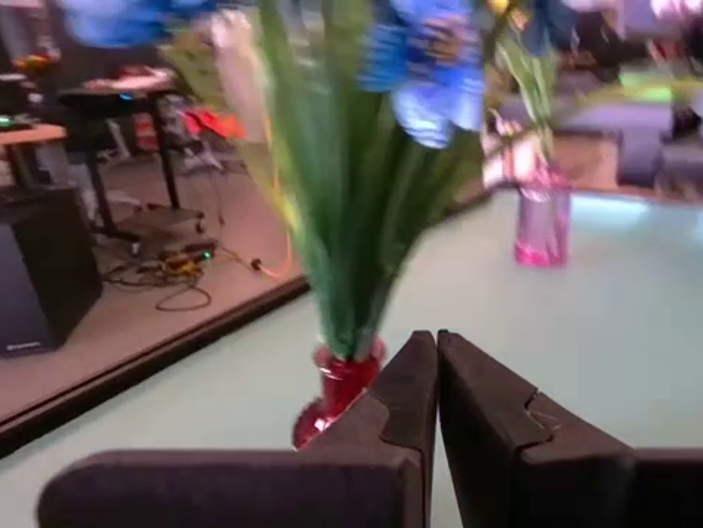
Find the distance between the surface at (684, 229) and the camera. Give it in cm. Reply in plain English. The depth of the surface at (684, 229) is 62 cm.
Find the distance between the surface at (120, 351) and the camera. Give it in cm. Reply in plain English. The depth of the surface at (120, 351) is 214 cm.
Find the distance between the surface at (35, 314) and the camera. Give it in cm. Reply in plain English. The depth of the surface at (35, 314) is 209 cm.
